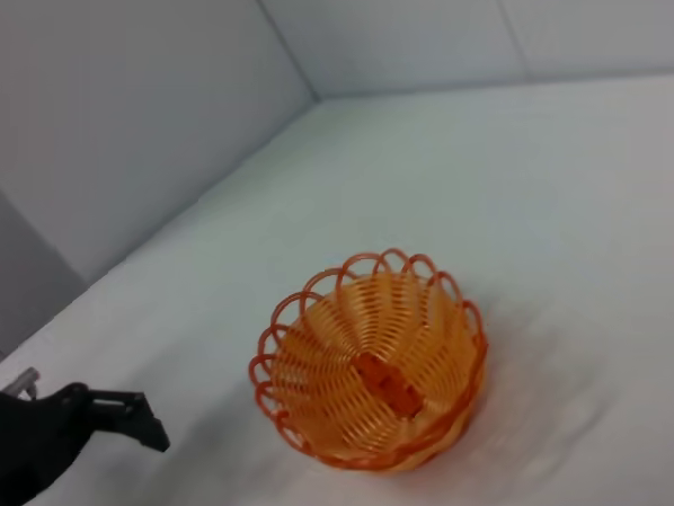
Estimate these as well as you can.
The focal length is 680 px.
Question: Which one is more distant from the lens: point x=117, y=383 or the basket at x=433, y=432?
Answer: point x=117, y=383

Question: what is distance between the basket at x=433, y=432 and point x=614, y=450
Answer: 3.1 inches

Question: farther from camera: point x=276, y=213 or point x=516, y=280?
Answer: point x=276, y=213

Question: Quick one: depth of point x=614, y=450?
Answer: 11.6 inches

